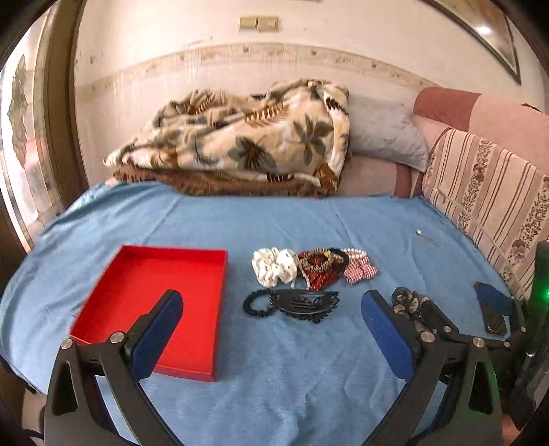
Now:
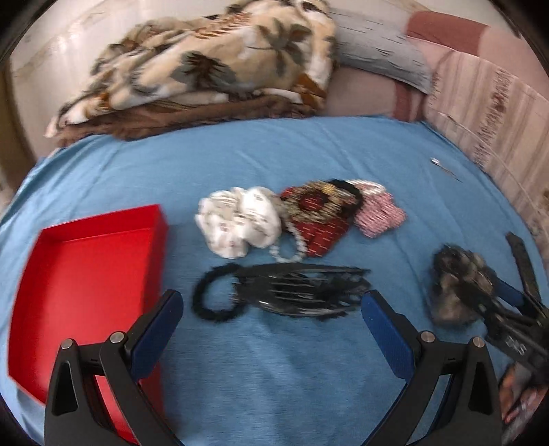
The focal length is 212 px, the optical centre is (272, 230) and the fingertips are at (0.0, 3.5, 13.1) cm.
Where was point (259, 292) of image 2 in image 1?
[282, 302]
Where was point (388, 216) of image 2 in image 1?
[364, 272]
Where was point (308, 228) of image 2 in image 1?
[313, 275]
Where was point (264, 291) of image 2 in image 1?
[285, 302]
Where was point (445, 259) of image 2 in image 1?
[397, 296]
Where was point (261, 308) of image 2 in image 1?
[283, 311]
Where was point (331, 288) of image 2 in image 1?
[321, 303]
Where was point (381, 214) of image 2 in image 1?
[360, 270]
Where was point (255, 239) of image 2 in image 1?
[283, 277]
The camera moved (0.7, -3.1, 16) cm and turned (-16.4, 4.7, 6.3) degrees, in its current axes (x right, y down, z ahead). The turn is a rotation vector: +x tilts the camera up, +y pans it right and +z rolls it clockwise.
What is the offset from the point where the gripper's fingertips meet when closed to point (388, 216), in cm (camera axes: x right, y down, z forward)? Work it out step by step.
In image 1: (364, 272)
Lens distortion: significant, but it mostly cancels in the depth
Without the rotation = (364, 272) rotated by (16.4, -4.7, -6.3) degrees = (344, 201)
Parallax in x = 344 − 388 = -44 px
Pixels from centre = 344 − 272 = 72 px
Depth = (focal length × move right − pixels from centre × move ahead) / parallax = (212 × 0.7 − 72 × 16) / (-44) = (148.4 − 1152) / (-44) = -1003.6 / (-44) = 22.8 cm
Right of the camera ≈ 14.1 cm
Down from the camera ≈ -1.7 cm
Offset = (right, down, depth) − fingertips = (14.1, -1.7, 22.8) − (0.0, 3.5, 13.1) = (14.1, -5.2, 9.7) cm
Between the fingers? no
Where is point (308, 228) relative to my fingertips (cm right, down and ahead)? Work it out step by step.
In image 1: (313, 275)
Lens distortion: too large to triangulate
Depth by eye ≈ 20.4 cm
Right of the camera = (x − centre x) × depth / focal length = (308 − 272) × 20.4 / 212 = 3.5 cm
Down from the camera = (y − centre y) × depth / focal length = (228 − 230) × 20.4 / 212 = -0.2 cm
Offset = (right, down, depth) − fingertips = (3.5, -0.2, 20.4) − (0.0, 3.5, 13.1) = (3.5, -3.7, 7.3) cm
Between the fingers? no
